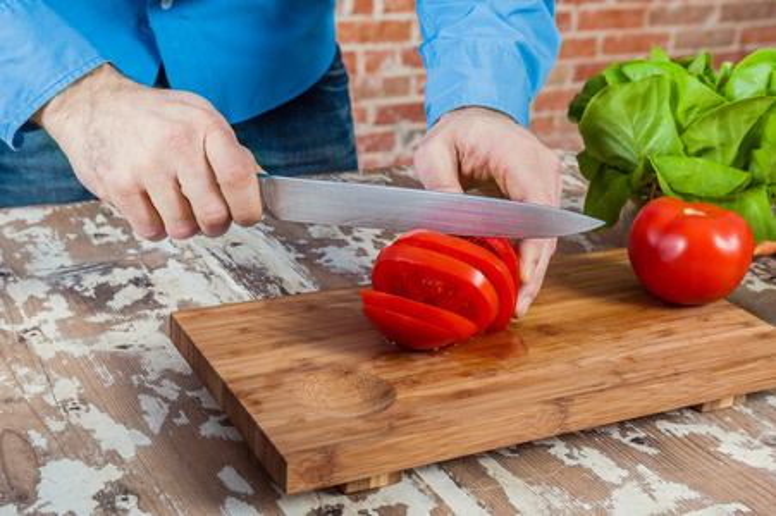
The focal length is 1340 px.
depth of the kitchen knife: 80.4 centimetres
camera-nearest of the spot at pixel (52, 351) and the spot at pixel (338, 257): the spot at pixel (52, 351)
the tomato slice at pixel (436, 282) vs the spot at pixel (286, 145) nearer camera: the tomato slice at pixel (436, 282)
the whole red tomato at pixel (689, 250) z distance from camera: 83.8 centimetres
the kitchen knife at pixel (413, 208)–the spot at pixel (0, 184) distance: 47.5 centimetres
